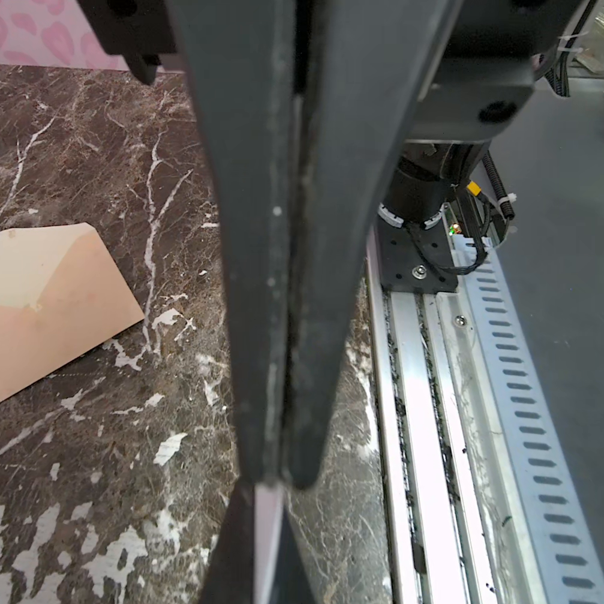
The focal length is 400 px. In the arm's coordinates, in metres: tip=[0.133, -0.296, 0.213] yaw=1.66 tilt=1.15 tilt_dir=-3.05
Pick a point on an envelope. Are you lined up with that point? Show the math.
Envelope: at (30, 315)
Going straight down, the gripper lands at: (250, 501)
Offset right in the image ≈ -0.191 m
Offset up in the image ≈ 0.174 m
Image right, in the arm's axes = (cos(yaw), sin(yaw)) = (cos(1.66), sin(1.66)) = (-0.089, 0.996)
Image up, in the arm's axes = (-sin(yaw), cos(yaw)) = (-0.996, -0.089)
Move = offset right × image right + offset up × image up = -0.191 × (-0.089, 0.996) + 0.174 × (-0.996, -0.089) = (-0.156, -0.206) m
New position = tip + move = (0.133, -0.296) + (-0.156, -0.206) = (-0.023, -0.502) m
Distance to move = √((-0.156)² + (-0.206)²) = 0.258 m
Lined up (within 0.02 m)? 0.258 ≥ 0.02, so no
